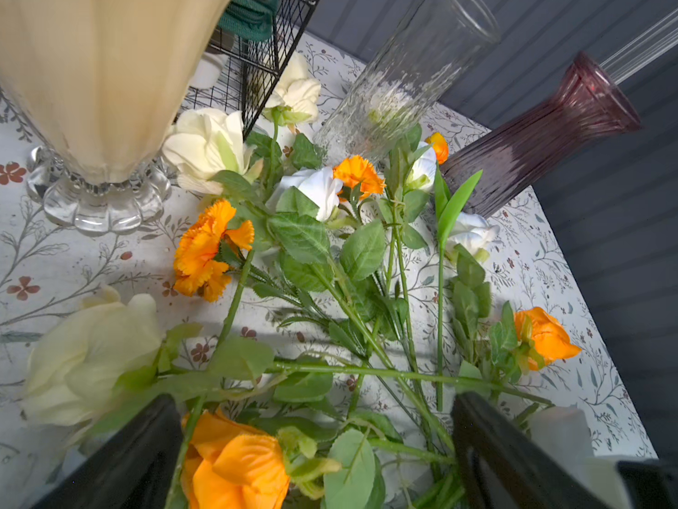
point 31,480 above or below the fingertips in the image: below
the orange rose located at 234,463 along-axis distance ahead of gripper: 3 cm
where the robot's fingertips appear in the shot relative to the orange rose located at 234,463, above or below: above
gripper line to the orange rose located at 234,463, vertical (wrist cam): down 8 cm
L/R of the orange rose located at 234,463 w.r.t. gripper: left
